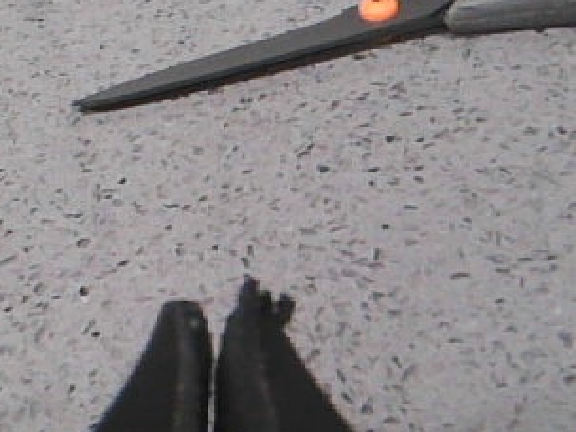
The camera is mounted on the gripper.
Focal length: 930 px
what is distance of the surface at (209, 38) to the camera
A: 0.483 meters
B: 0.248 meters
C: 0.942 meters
B
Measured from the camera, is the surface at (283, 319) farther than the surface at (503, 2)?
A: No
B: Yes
A
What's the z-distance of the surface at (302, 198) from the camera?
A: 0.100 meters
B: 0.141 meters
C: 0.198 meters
C
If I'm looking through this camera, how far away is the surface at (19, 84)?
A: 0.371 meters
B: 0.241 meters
B
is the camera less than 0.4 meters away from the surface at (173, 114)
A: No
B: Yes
B
